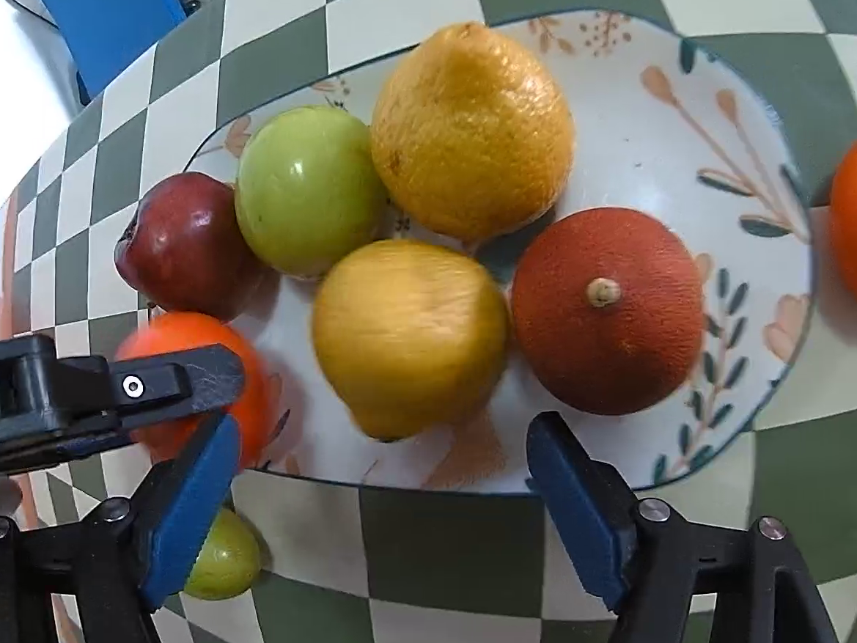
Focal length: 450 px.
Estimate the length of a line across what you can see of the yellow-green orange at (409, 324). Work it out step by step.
True size ≈ 5.3 cm
Edges: (388, 239), (435, 427)
Apparent size = sqrt((435 - 388)^2 + (427 - 239)^2) = 194 px
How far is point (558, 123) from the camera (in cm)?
10.4
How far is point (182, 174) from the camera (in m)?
0.159
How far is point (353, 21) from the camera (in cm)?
19.5
